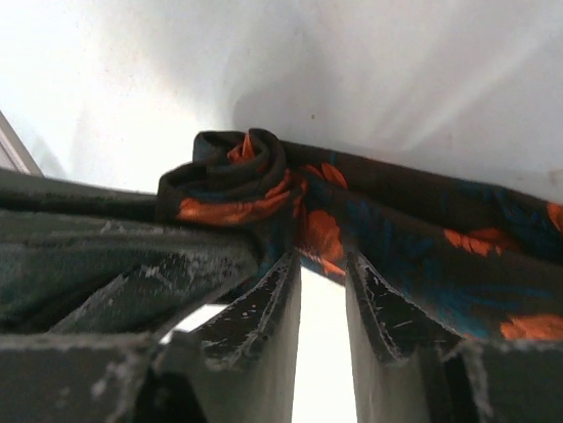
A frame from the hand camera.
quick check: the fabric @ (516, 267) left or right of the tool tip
Right.
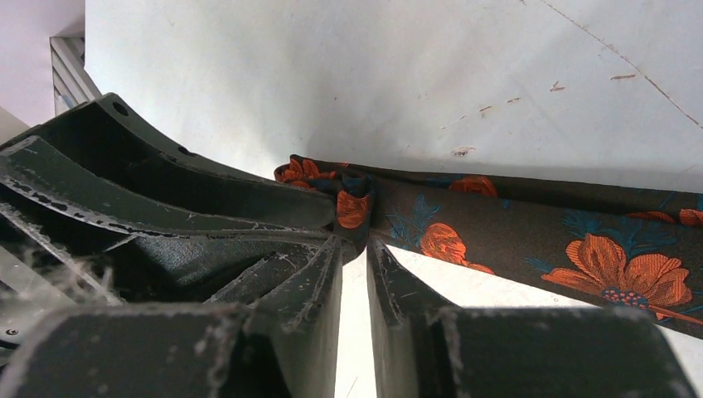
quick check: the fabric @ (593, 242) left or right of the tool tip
Right.
